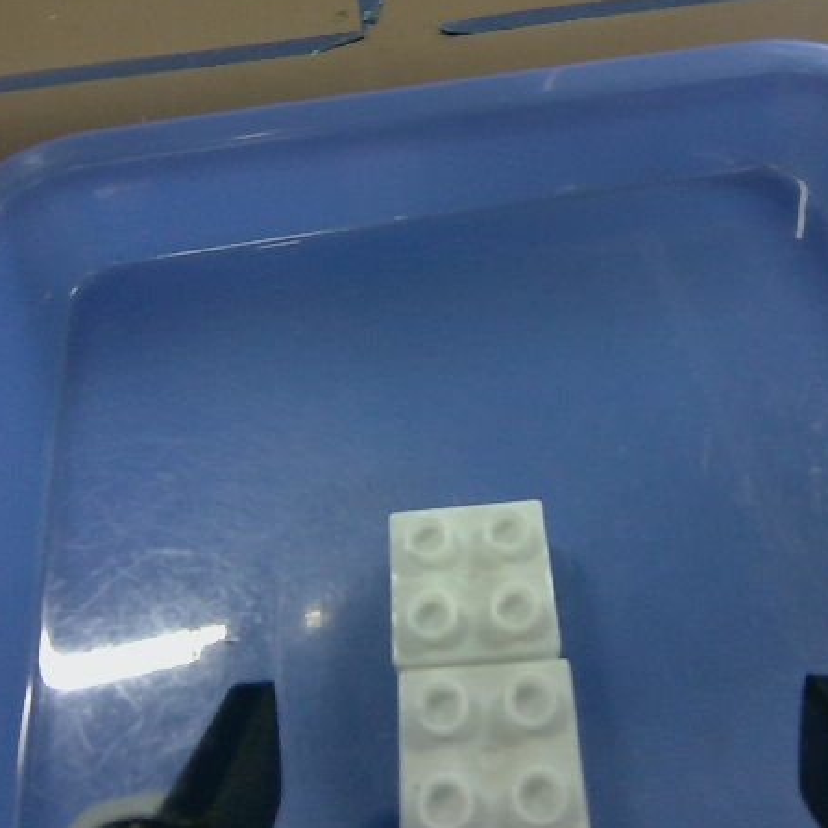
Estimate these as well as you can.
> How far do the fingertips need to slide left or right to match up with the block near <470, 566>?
Should be 1.2 centimeters to the left.
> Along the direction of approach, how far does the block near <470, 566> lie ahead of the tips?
About 1.4 centimeters, forward only.
